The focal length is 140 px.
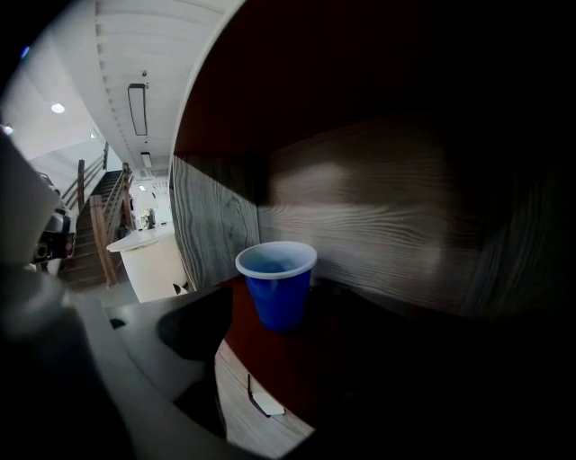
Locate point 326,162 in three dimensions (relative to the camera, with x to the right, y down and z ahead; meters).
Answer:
(0.045, -0.077, 0.147)

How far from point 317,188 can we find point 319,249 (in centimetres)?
8.0

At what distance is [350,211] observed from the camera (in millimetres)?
140

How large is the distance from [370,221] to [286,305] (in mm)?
114

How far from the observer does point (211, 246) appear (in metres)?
0.199

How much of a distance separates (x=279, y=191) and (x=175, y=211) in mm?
157

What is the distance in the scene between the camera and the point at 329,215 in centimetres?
15.8

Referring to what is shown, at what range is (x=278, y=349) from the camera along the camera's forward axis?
0.317 feet

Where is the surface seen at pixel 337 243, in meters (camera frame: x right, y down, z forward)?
(0.060, 0.019, 0.158)

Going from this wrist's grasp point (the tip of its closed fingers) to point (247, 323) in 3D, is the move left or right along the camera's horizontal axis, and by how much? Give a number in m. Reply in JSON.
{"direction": "left", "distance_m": 0.036}

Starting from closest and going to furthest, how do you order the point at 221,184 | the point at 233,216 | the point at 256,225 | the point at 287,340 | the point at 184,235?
1. the point at 287,340
2. the point at 184,235
3. the point at 221,184
4. the point at 233,216
5. the point at 256,225

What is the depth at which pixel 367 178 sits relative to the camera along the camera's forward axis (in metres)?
0.120

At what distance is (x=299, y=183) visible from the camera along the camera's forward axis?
18.1 cm

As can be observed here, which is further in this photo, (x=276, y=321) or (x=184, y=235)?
(x=184, y=235)

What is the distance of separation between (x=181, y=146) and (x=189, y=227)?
110mm

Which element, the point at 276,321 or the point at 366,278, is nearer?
the point at 276,321

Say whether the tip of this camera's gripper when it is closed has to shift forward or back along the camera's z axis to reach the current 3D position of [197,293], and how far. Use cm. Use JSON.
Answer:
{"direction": "back", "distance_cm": 4.4}

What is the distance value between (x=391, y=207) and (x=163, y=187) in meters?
4.004

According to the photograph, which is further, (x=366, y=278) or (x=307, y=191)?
(x=307, y=191)

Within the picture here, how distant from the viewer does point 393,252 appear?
0.372ft

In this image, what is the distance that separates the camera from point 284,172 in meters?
0.193

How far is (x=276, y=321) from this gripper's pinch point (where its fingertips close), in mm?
35

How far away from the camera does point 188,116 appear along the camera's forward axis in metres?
0.078

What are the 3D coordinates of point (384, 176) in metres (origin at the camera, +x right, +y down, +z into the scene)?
(0.092, -0.049, 0.108)

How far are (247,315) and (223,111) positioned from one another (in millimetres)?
207

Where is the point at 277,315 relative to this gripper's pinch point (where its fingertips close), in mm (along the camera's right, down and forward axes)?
(-2, 26, 2)

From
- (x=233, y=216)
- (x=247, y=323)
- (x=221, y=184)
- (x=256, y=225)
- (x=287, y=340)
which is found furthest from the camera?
(x=256, y=225)
